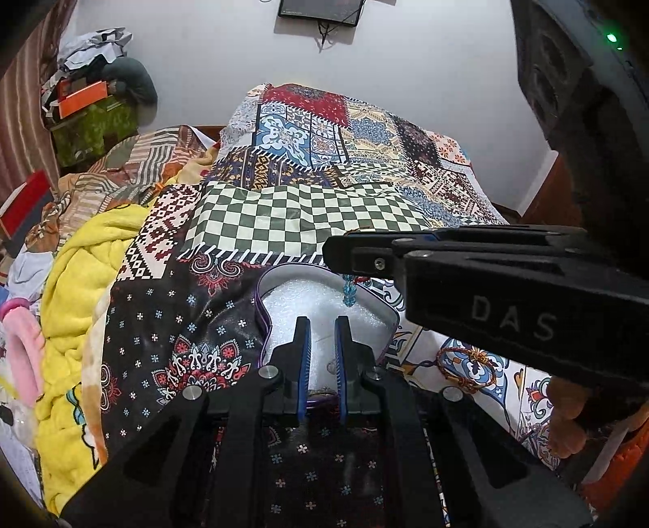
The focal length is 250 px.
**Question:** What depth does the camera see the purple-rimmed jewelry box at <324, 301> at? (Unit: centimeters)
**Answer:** Around 18 centimeters.

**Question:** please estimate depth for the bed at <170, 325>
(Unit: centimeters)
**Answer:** Around 16 centimeters.

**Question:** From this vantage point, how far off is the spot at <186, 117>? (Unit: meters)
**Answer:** Around 1.15 meters.

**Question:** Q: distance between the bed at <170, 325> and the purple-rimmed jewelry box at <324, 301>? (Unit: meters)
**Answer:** Around 0.12 meters.

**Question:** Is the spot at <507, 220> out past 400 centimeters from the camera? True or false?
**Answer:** False.

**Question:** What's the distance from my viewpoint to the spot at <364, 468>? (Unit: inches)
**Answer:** Around 4 inches.

